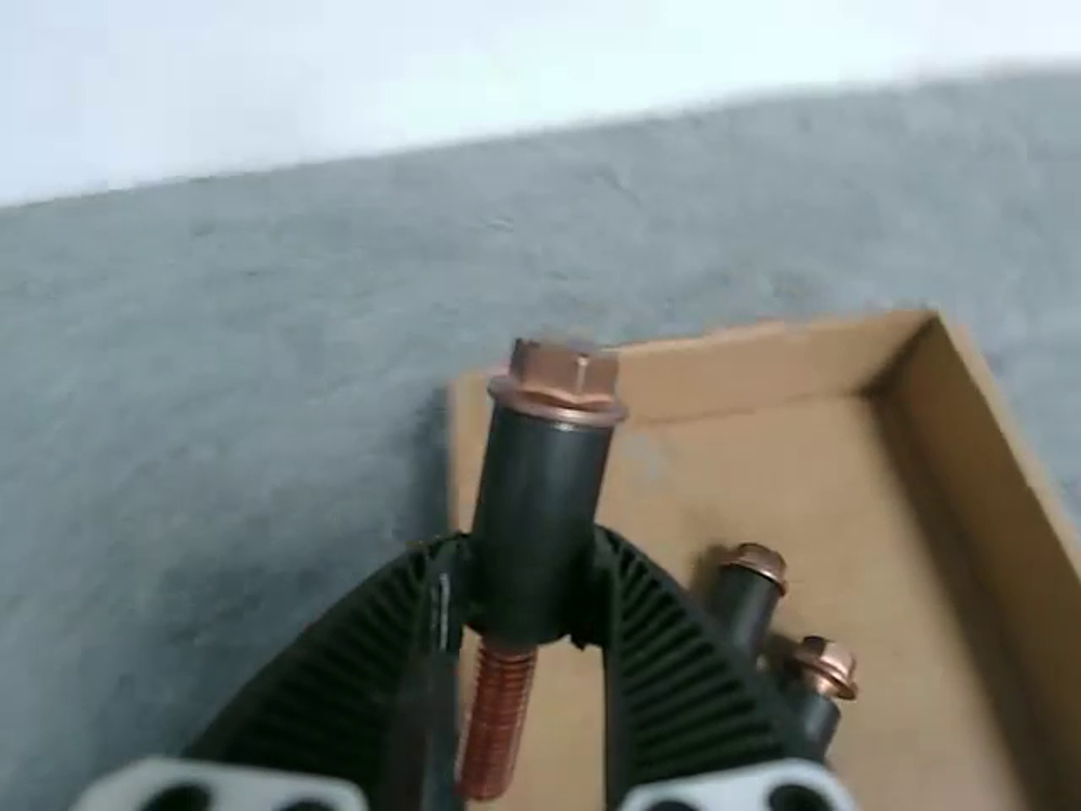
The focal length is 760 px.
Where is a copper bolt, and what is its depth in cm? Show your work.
Location: (828, 663)
Edge pixels: (815, 691), (839, 644)
Apparent size = sqrt((839 - 815)^2 + (691 - 644)^2) = 53 px
Physical size ≈ 1.4 cm
Depth = focal length * physical size / apparent size = 760 * 1.4 / 53 = 20.1 cm
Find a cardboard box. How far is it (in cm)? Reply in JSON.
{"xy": [853, 446], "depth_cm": 26.8}
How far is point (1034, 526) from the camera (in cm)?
21.4
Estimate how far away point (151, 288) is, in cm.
35.3
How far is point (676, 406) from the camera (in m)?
0.268
